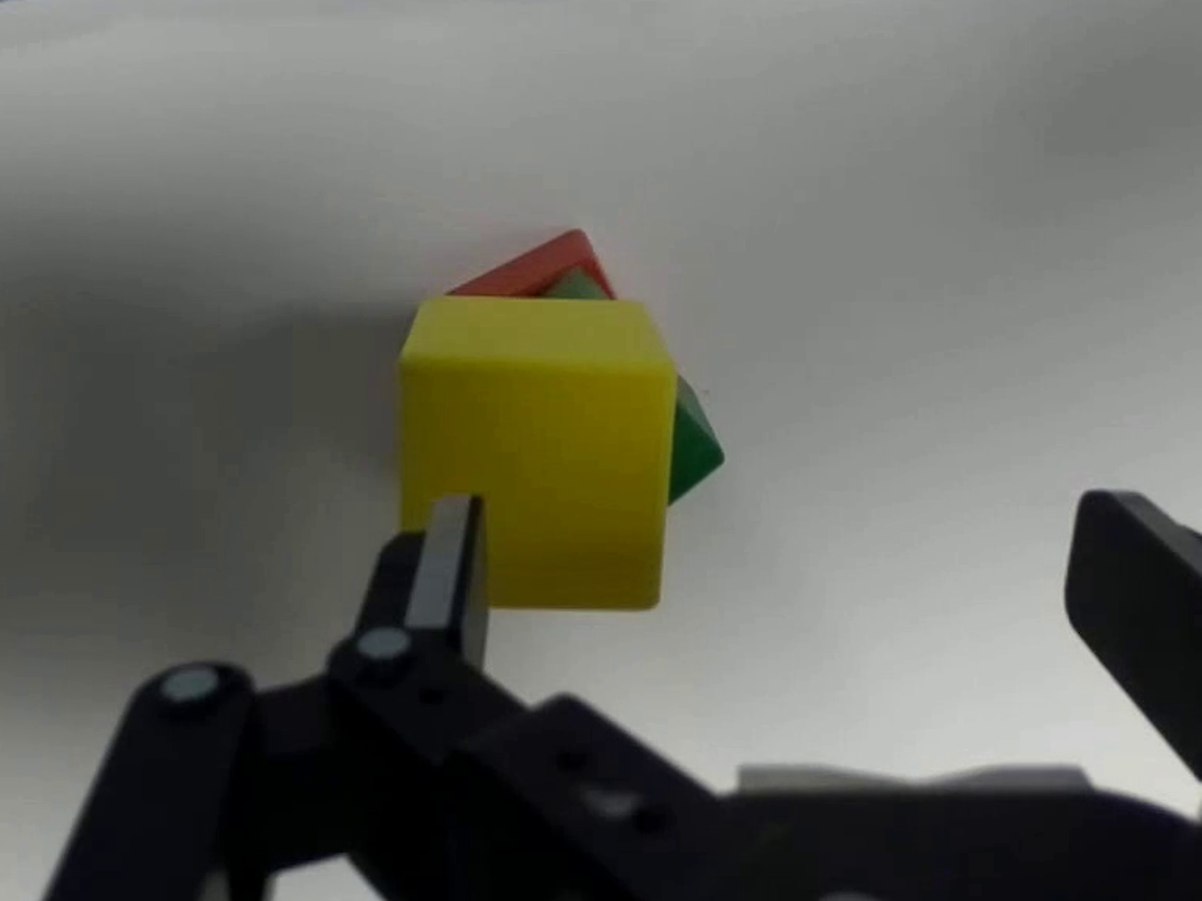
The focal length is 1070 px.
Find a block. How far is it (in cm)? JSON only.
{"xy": [537, 376], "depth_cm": 18.6}
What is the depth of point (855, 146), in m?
0.325
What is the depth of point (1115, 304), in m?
0.340
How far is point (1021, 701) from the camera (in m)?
0.382
